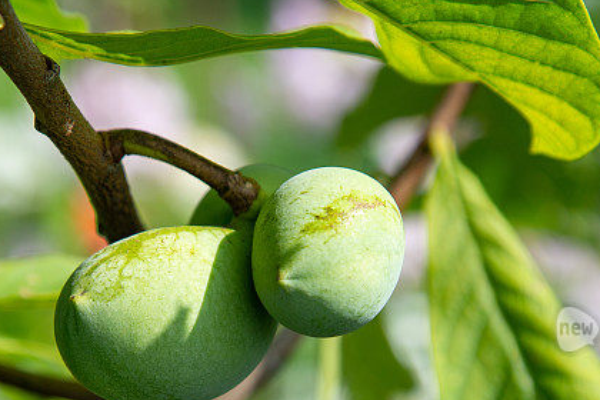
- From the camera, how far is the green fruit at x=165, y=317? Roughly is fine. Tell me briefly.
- Somewhere near 0.36 m.
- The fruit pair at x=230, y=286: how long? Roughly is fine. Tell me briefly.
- Somewhere around 0.10 m.
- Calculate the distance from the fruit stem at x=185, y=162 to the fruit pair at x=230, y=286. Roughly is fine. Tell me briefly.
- About 0.04 m.
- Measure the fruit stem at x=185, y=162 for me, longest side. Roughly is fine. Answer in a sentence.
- It's 0.05 m long.
